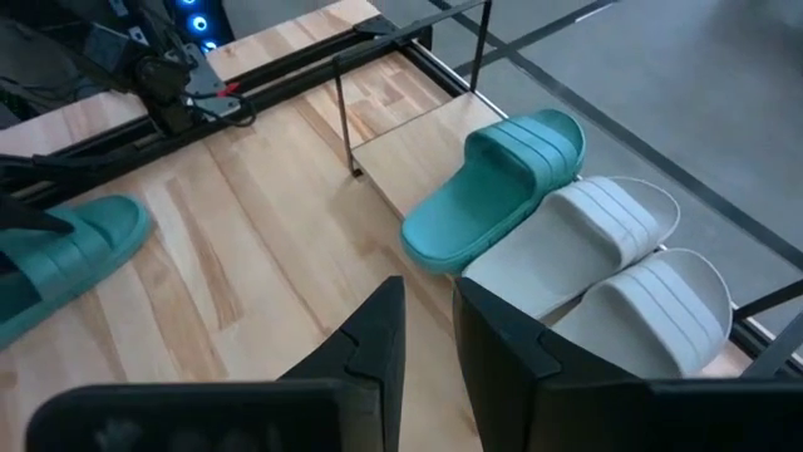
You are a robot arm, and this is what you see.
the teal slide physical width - 103 mm
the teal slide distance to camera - 451 mm
